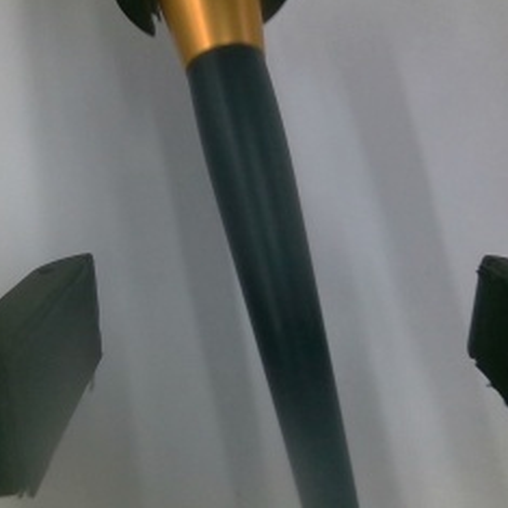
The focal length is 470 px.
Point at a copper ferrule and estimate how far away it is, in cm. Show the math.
Location: (212, 16)
Edges: (171, 28), (260, 21)
Span in the image = √((260 − 171)² + (28 − 21)²) = 89 px
Physical span ≈ 1.8 cm
Distance from the camera = focal length × physical span / span in the image = 470 × 1.8 / 89 = 9.5 cm
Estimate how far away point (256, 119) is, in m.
0.090
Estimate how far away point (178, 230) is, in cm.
18.2
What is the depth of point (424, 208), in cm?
17.4
